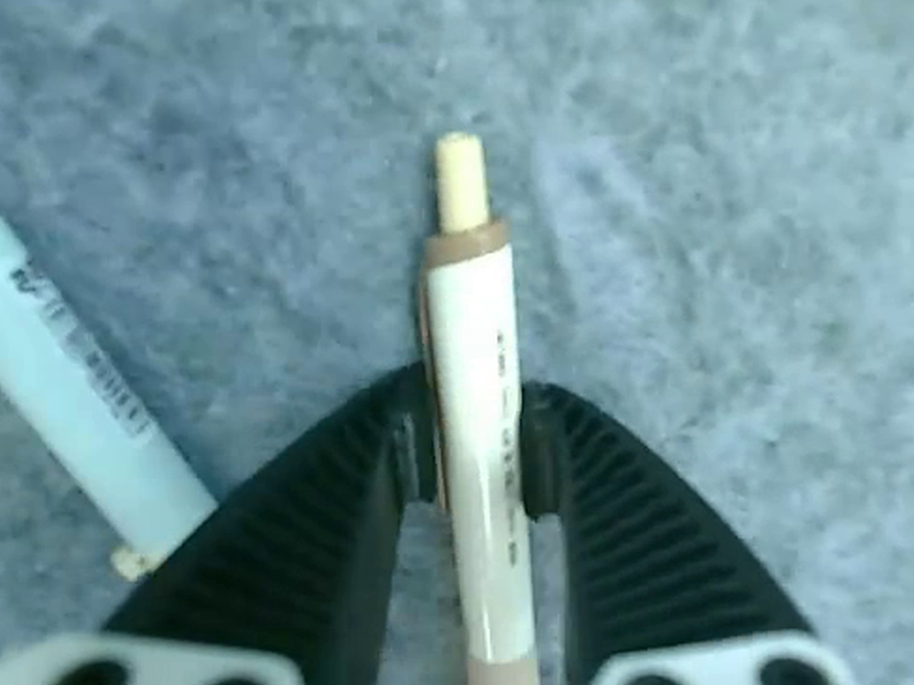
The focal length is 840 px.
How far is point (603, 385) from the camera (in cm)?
11.7
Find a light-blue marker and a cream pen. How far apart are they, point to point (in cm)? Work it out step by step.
Light-blue marker: at (38, 350), depth ≈ 10.8 cm
Cream pen: at (470, 350), depth ≈ 10.6 cm
Gap across the image ≈ 5.5 cm
Depth gap = 10.8 - 10.6 = 0.2 cm
Total distance = √(gap across the image² + depth gap²) = √(5.5² + 0.2²) = 5.5 cm
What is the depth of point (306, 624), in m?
0.081
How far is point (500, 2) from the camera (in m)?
0.097
